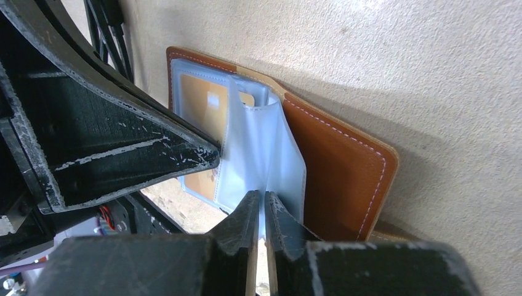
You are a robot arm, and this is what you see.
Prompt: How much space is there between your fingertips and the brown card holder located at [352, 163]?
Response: roughly 5.5 centimeters

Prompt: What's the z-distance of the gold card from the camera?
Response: roughly 16.3 centimeters

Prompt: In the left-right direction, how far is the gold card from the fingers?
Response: left 3.5 centimeters

